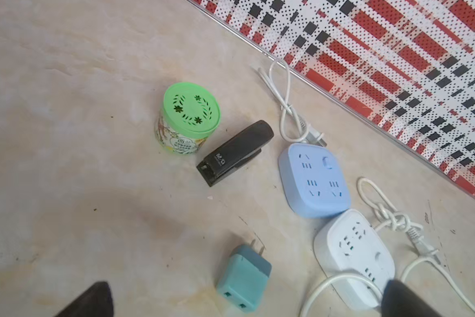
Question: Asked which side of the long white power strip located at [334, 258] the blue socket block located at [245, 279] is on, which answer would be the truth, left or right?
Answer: Left.

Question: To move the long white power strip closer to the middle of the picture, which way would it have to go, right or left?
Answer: Left.

